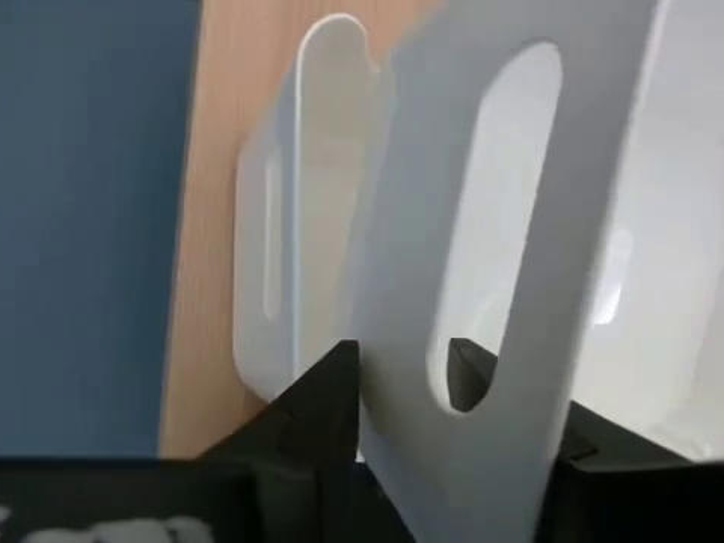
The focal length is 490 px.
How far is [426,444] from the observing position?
0.087m

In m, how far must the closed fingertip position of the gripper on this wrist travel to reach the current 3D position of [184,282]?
0.119

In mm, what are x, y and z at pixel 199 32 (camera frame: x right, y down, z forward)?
(-71, -105, 214)

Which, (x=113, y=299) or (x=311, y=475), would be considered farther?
(x=113, y=299)

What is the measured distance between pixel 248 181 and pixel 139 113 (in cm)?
18.4

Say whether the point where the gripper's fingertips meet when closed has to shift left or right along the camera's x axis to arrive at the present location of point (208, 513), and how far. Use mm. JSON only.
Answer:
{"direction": "left", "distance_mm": 20}

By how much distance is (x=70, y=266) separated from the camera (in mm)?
301

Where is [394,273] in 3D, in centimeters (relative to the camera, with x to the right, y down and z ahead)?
(0.7, 0.0, 10.3)

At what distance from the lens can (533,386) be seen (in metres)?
0.065

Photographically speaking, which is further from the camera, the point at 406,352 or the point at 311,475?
the point at 406,352

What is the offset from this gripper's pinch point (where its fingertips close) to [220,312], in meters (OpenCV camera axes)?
(-0.067, -0.002, 0.093)

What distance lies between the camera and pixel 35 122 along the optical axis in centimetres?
29.9

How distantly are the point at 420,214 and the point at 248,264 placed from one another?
0.114 m

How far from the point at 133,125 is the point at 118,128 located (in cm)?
1.0

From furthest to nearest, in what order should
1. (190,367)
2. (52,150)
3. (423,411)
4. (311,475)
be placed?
(52,150), (190,367), (423,411), (311,475)

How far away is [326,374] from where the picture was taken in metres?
0.085

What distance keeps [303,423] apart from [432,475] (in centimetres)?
3.1

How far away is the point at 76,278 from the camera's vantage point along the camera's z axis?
30.2 cm

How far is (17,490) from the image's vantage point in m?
0.035

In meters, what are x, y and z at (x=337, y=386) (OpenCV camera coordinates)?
(-0.004, 0.019, 0.080)

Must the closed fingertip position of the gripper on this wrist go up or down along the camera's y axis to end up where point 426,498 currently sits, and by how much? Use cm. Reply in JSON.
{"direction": "down", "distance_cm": 2.1}

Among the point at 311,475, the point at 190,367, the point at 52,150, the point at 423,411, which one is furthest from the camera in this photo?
the point at 52,150

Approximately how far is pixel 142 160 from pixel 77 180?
43 mm

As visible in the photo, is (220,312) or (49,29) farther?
(49,29)

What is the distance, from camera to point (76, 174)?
0.309m

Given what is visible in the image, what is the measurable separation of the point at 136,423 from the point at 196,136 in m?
0.202

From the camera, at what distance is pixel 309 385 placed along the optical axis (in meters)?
0.080
